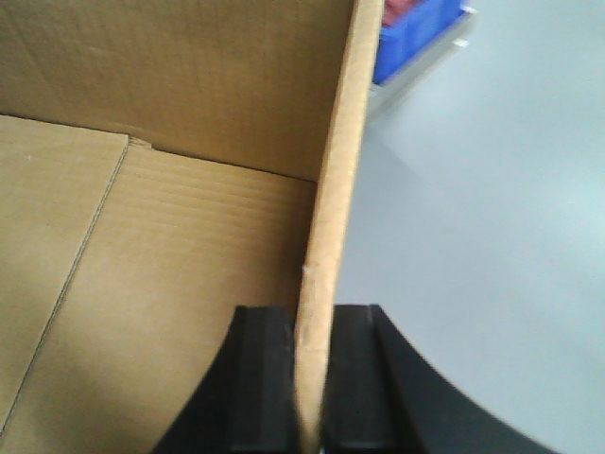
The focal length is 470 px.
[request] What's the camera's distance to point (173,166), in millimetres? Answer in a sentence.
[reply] Seen from the camera, point (173,166) lies at a depth of 334 millimetres.
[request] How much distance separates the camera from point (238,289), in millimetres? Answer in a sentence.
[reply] From the lens, point (238,289) is about 299 millimetres away.
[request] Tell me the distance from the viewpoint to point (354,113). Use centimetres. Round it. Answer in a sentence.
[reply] In camera coordinates, point (354,113) has a depth of 12 centimetres.
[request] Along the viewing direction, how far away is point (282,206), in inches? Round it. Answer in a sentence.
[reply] The estimated depth of point (282,206) from the camera is 13 inches.
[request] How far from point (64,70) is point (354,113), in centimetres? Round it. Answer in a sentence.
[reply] The straight-line distance between point (354,113) and point (64,70) is 24 centimetres.
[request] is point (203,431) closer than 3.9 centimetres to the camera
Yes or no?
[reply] no
